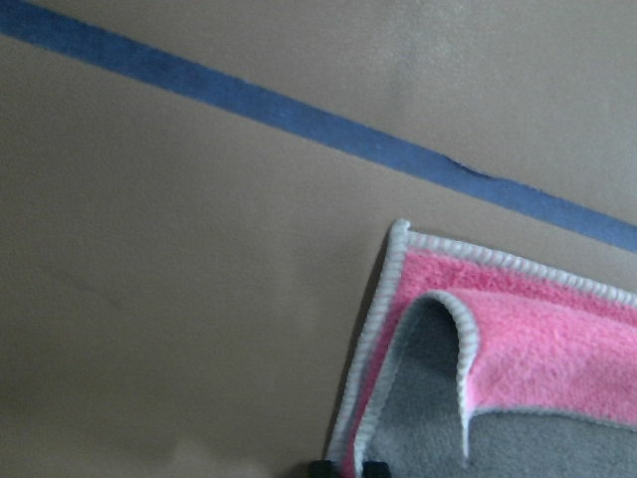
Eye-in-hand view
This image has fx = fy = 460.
**Question:** Is the surface at (x=480, y=157) set back farther from the camera than the surface at (x=60, y=211)? Yes or no?
**Answer:** Yes.

**Question:** Out of the surface at (x=374, y=420) and the surface at (x=77, y=190), which one is the farther away?
**Answer:** The surface at (x=374, y=420).

**Question:** At what distance from the camera does the surface at (x=208, y=74) appear?
**Answer:** About 136mm.

**Question:** depth of the surface at (x=237, y=381)
**Answer:** About 148mm.

**Question:** How far apart, point to point, are the surface at (x=365, y=324) and the surface at (x=60, y=211)?
**Answer:** About 99mm.

**Question:** How far is the surface at (x=365, y=324) from me, looking through this camera?
**Answer:** About 156mm.

